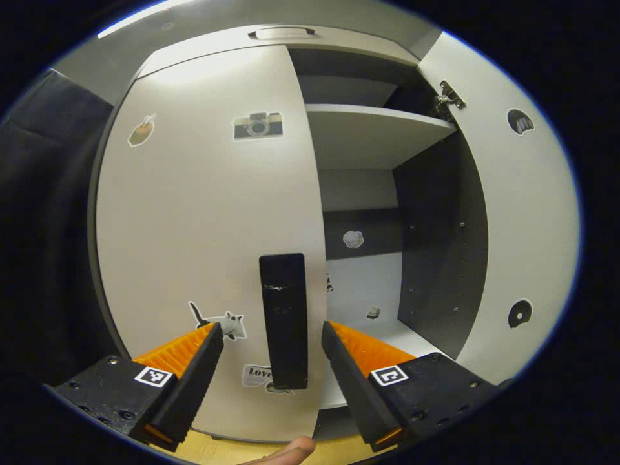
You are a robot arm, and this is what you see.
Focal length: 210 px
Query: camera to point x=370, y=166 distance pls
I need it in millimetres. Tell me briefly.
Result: Relative to the camera, point x=370, y=166 sits at a depth of 444 mm.
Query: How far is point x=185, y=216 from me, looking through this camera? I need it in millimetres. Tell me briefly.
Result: Point x=185, y=216 appears at a camera distance of 153 mm.
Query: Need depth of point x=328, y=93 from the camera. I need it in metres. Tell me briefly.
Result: Point x=328, y=93 sits 0.341 m from the camera.
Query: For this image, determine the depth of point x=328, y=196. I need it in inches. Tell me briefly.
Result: Seen from the camera, point x=328, y=196 lies at a depth of 18.8 in.
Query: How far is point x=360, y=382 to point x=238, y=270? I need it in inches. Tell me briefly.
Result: Point x=360, y=382 and point x=238, y=270 are 5.1 in apart.
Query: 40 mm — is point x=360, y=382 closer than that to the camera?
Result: Nope
